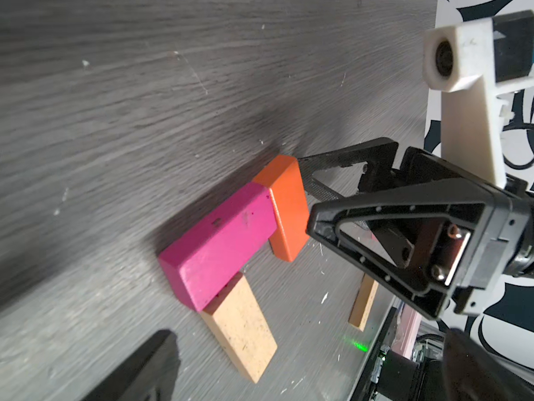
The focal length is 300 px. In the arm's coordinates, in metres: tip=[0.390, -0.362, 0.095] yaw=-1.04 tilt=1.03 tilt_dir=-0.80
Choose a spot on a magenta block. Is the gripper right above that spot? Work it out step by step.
Magenta block: at (222, 246)
Where the gripper would land: (184, 286)
Error right in the image ~ 0.021 m
Error up in the image ~ 0.008 m
Image right, in the arm's axes = (cos(yaw), sin(yaw)) = (cos(-1.04), sin(-1.04)) = (0.506, -0.862)
Image up, in the arm's axes = (-sin(yaw), cos(yaw)) = (0.862, 0.506)
Move = error right * image right + error up * image up = 0.021 * (0.506, -0.862) + 0.008 * (0.862, 0.506) = (0.018, -0.014) m
Goal = tip + move = (0.390, -0.362) + (0.018, -0.014) = (0.408, -0.376) m
Length of the move = sqrt(0.018**2 + (-0.014)**2) = 0.023 m
Lined up (within 0.02 m)? 0.023 >= 0.02, so no
